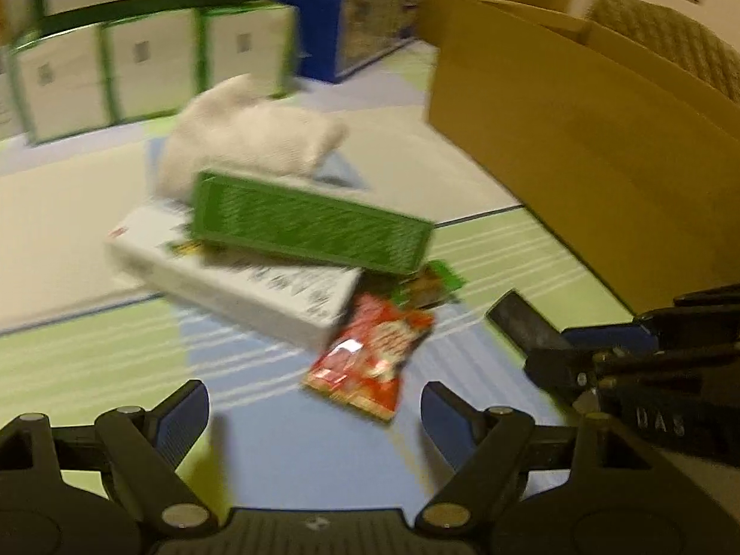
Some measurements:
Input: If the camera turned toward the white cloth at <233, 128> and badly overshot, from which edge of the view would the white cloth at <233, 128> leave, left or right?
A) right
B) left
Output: A) right
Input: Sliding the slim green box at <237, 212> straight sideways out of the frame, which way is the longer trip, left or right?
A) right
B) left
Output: A) right
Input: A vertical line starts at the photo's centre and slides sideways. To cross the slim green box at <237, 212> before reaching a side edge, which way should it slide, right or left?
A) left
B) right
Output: A) left
